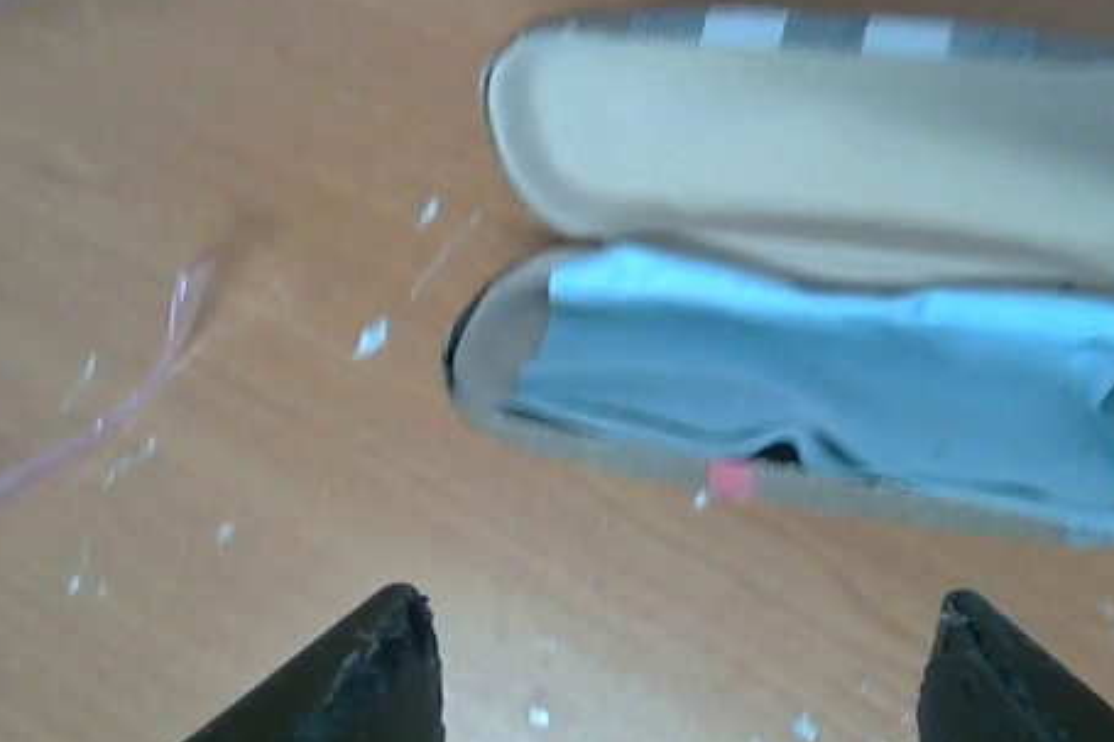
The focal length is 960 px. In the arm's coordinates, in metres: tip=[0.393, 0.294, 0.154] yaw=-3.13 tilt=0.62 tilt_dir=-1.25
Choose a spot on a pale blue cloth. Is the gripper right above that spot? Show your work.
Pale blue cloth: pixel (838, 378)
Where the gripper would land: (788, 509)
Gap right in the image ≈ 0.008 m
Gap up in the image ≈ 0.026 m
Image right, in the arm's axes = (cos(yaw), sin(yaw)) = (cos(-3.13), sin(-3.13)) = (-1.000, -0.012)
Image up, in the arm's axes = (-sin(yaw), cos(yaw)) = (0.012, -1.000)
Move = gap right × image right + gap up × image up = 0.008 × (-1.000, -0.012) + 0.026 × (0.012, -1.000) = (-0.008, -0.026) m
Goal = tip + move = (0.393, 0.294) + (-0.008, -0.026) = (0.385, 0.268) m
Length of the move = √((-0.008)² + (-0.026)²) = 0.027 m
Lined up (within 0.02 m)? 0.027 ≥ 0.02, so no
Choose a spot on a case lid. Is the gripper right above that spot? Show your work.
Case lid: pixel (863, 155)
Where the gripper would land: (788, 509)
Gap right in the image ≈ 0.016 m
Gap up in the image ≈ 0.077 m
Image right, in the arm's axes = (cos(yaw), sin(yaw)) = (cos(-3.13), sin(-3.13)) = (-1.000, -0.012)
Image up, in the arm's axes = (-sin(yaw), cos(yaw)) = (0.012, -1.000)
Move = gap right × image right + gap up × image up = 0.016 × (-1.000, -0.012) + 0.077 × (0.012, -1.000) = (-0.015, -0.077) m
Goal = tip + move = (0.393, 0.294) + (-0.015, -0.077) = (0.378, 0.217) m
Length of the move = √((-0.015)² + (-0.077)²) = 0.078 m
Lined up (within 0.02 m)? 0.078 ≥ 0.02, so no
